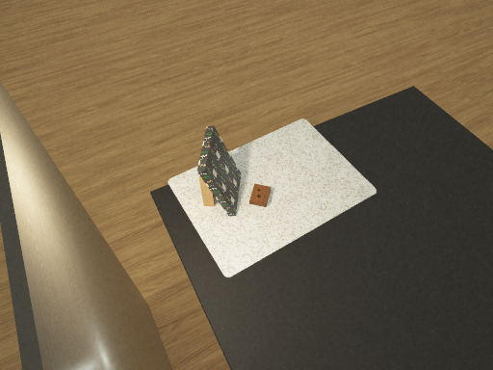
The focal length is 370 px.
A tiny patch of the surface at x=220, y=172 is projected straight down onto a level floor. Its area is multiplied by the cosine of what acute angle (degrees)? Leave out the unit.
71
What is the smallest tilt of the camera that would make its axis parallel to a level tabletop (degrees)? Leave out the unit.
54
